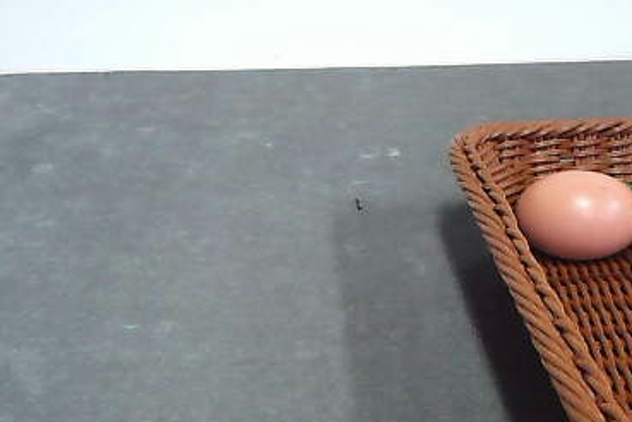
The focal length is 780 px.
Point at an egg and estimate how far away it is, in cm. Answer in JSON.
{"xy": [576, 215], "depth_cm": 37.6}
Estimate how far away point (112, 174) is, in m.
0.526
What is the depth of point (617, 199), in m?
0.377
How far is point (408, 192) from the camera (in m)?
0.493
